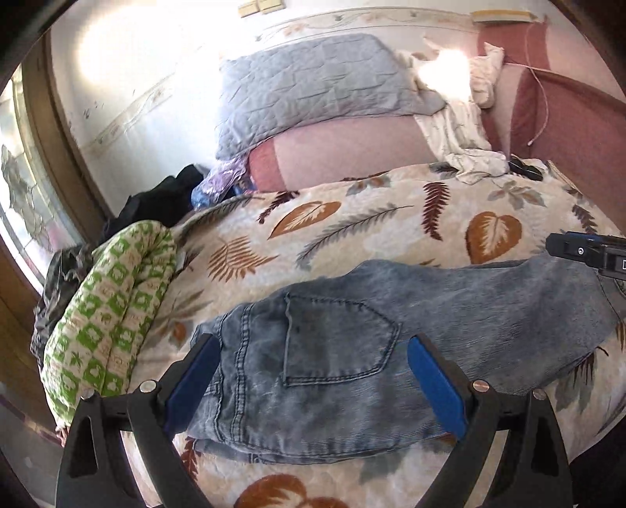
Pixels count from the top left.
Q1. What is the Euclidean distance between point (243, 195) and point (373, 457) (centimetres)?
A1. The direct distance between point (243, 195) and point (373, 457) works out to 62.2 centimetres.

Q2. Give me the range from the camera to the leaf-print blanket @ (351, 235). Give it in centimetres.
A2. The leaf-print blanket @ (351, 235) appears at a camera distance of 42.8 centimetres.

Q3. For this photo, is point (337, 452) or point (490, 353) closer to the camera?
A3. Of point (337, 452) and point (490, 353), nearest the camera position is point (337, 452).

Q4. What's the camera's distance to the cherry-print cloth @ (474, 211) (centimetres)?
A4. No cherry-print cloth in view, so I can't say.

